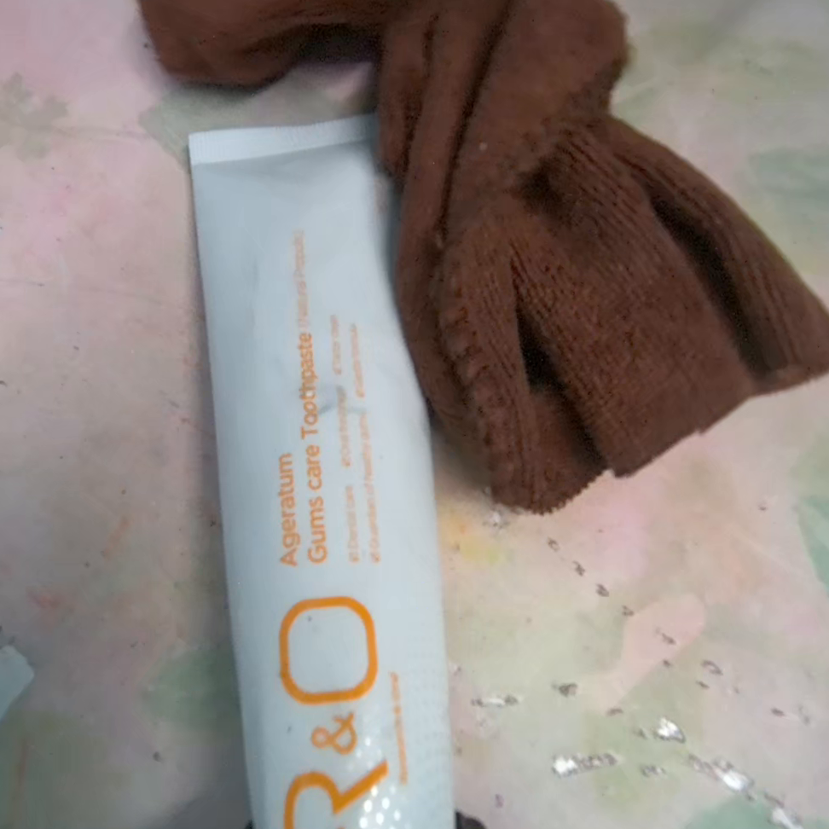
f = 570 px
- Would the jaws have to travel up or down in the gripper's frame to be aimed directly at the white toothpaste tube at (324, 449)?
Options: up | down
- up
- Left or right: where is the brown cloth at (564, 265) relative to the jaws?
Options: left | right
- right
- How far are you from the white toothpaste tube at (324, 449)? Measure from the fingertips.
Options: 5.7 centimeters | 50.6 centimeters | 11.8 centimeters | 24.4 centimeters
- 5.7 centimeters
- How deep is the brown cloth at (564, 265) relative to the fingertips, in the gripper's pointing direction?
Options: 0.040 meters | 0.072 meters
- 0.040 meters
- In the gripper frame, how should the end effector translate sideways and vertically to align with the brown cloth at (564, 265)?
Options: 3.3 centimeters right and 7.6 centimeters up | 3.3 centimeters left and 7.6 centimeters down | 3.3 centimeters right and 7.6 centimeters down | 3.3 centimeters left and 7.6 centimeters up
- 3.3 centimeters right and 7.6 centimeters up
